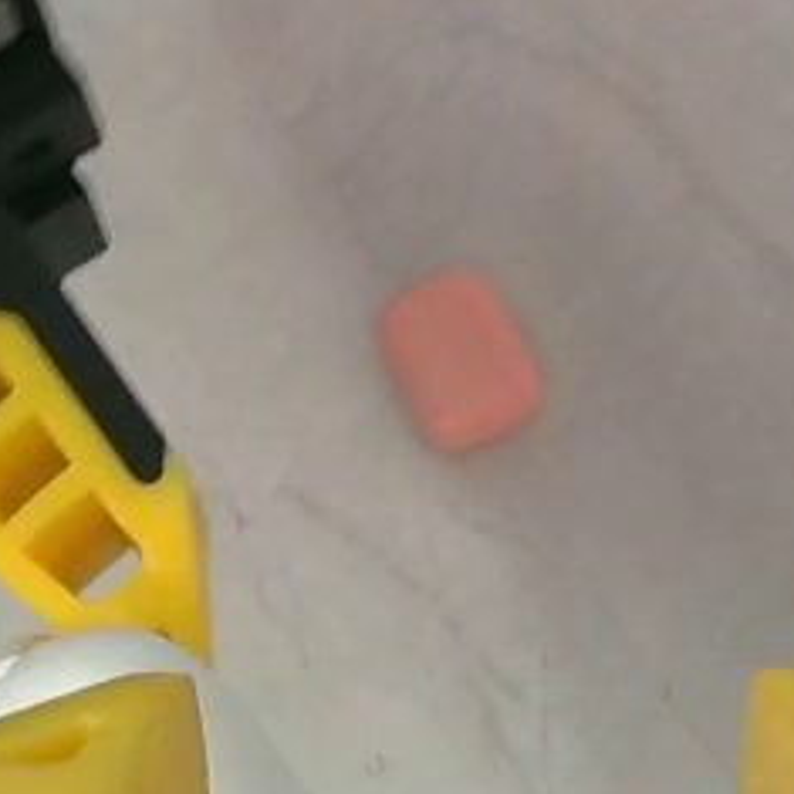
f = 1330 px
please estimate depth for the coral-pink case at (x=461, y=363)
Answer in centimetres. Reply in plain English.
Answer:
The coral-pink case at (x=461, y=363) appears at a camera distance of 44.6 centimetres.
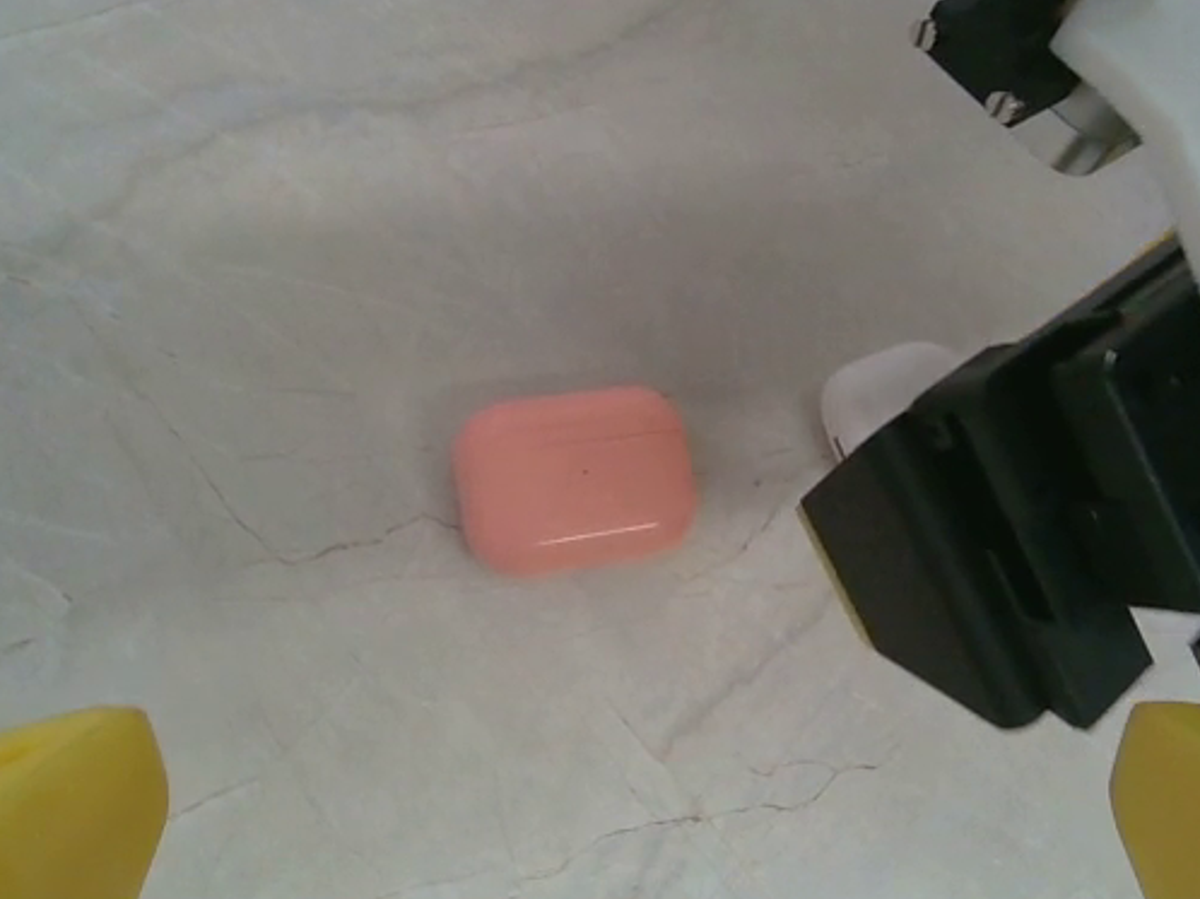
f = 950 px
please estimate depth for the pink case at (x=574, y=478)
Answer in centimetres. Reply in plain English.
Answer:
The pink case at (x=574, y=478) appears at a camera distance of 23.1 centimetres.
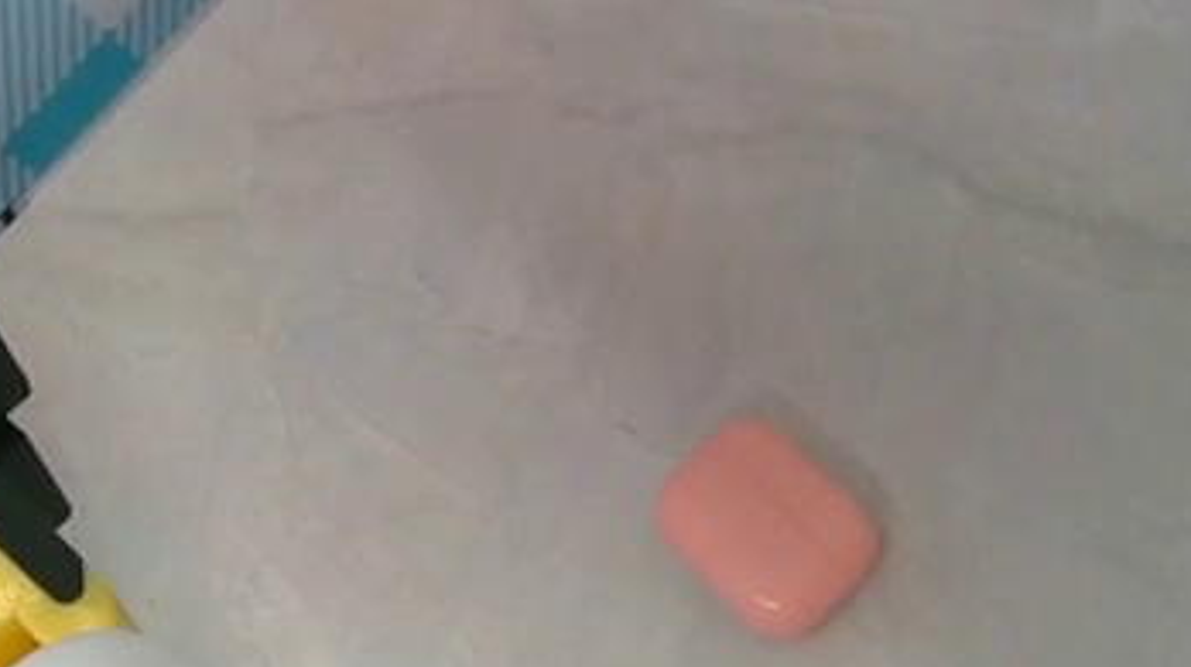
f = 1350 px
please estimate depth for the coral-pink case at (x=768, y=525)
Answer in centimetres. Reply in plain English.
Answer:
The coral-pink case at (x=768, y=525) appears at a camera distance of 35.8 centimetres.
